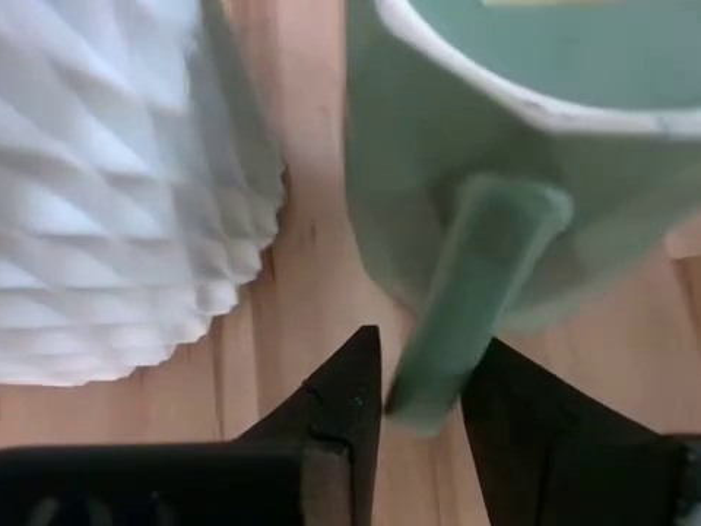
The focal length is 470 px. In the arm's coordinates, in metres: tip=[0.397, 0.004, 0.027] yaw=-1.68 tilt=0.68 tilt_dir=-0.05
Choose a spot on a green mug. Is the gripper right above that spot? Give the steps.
Green mug: at (555, 123)
Going straight down, the gripper lands at: (424, 345)
Gap right in the image ~ 0.013 m
Gap up in the image ~ 0.016 m
Image right, in the arm's axes = (cos(yaw), sin(yaw)) = (cos(-1.68), sin(-1.68)) = (-0.109, -0.994)
Image up, in the arm's axes = (-sin(yaw), cos(yaw)) = (0.994, -0.109)
Move = gap right * image right + gap up * image up = 0.013 * (-0.109, -0.994) + 0.016 * (0.994, -0.109) = (0.014, -0.015) m
Target = tip + move = (0.397, 0.004) + (0.014, -0.015) = (0.411, -0.011) m
Distance to move = sqrt(0.014**2 + (-0.015)**2) = 0.021 m
Lined up (within 0.02 m)? 0.021 >= 0.02, so no
